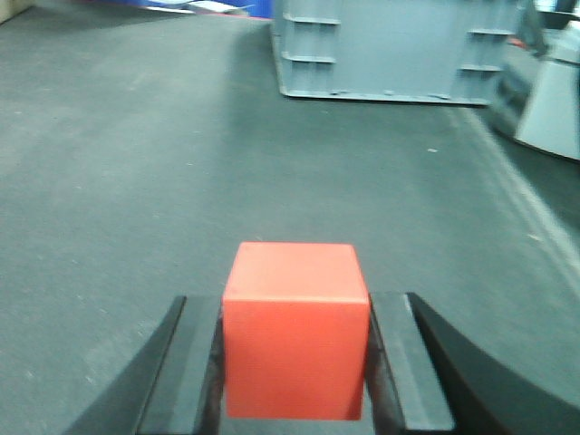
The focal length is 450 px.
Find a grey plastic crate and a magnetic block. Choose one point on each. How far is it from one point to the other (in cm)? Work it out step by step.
Grey plastic crate: at (390, 50), depth ≈ 74.9 cm
Magnetic block: at (295, 331), depth ≈ 10.1 cm
Gap across the image ≈ 32.7 cm
Depth gap = 74.9 − 10.1 = 64.8 cm
Straight-line distance = √(gap across the image² + depth gap²) = √(32.7² + 64.8²) = 72.6 cm
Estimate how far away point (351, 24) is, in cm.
72.6
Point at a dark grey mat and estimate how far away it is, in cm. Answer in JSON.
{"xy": [136, 181], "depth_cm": 54.9}
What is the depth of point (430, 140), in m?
0.693
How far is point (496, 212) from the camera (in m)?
0.543
